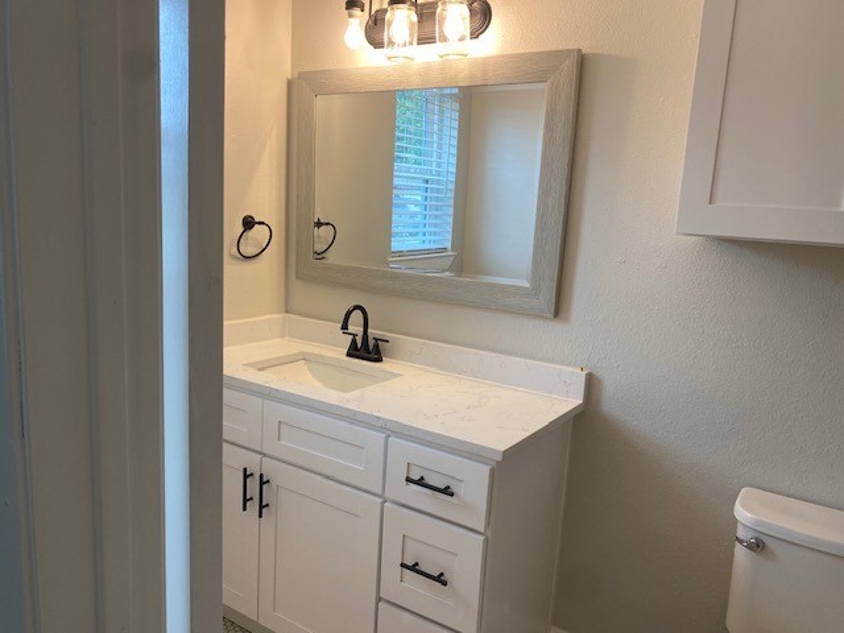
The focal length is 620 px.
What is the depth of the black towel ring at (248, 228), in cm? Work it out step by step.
Endpoints: (249, 214), (249, 260)
True size ~ 16.8 cm
Size in pixels = 260 - 214 = 46 px
Distance = focal length * true size / size in pixels = 620 * 16.8 / 46 = 226.4 cm
